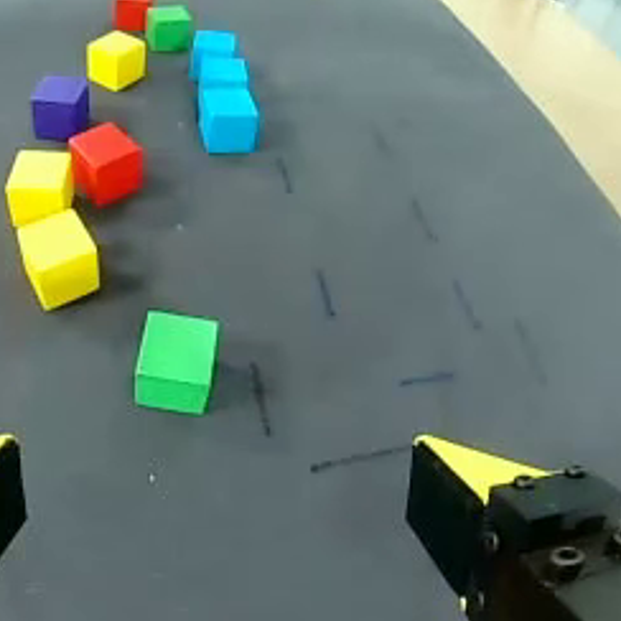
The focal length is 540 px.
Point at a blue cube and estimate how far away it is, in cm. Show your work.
Position in the image: (227, 108)
Opposite edges: (229, 87), (229, 153)
Size in pixels = 153 − 87 = 66 px
Real size ≈ 4.3 cm
Depth = focal length × real size ÷ size in pixels = 540 × 4.3 ÷ 66 = 35.2 cm
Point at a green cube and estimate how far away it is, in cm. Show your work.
Position in the image: (176, 344)
Opposite edges: (168, 408), (183, 315)
Size in pixels = √((183 − 168)² + (408 − 315)²) = 94 px
Real size ≈ 4.0 cm
Depth = focal length × real size ÷ size in pixels = 540 × 4.0 ÷ 94 = 23.0 cm
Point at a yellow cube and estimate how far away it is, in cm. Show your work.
Position in the image: (57, 248)
Opposite edges: (44, 220), (76, 298)
Size in pixels = √((76 − 44)² + (298 − 220)²) = 84 px
Real size ≈ 3.9 cm
Depth = focal length × real size ÷ size in pixels = 540 × 3.9 ÷ 84 = 25.1 cm
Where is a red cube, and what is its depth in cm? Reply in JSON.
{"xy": [108, 161], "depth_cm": 27.7}
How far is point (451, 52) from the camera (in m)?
0.51
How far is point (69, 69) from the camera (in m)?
0.38
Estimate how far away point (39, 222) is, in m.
0.24
